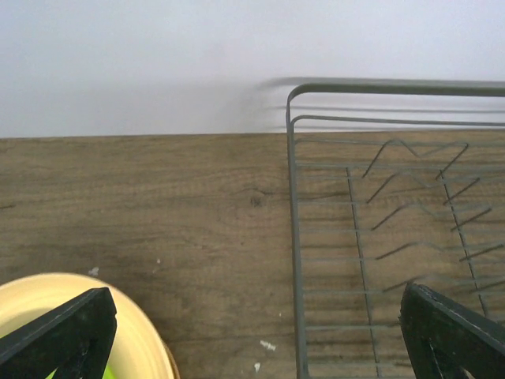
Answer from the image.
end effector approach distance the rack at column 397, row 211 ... 229 millimeters.
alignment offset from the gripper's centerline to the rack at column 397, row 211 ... Right: 156 millimeters, then down: 91 millimeters.
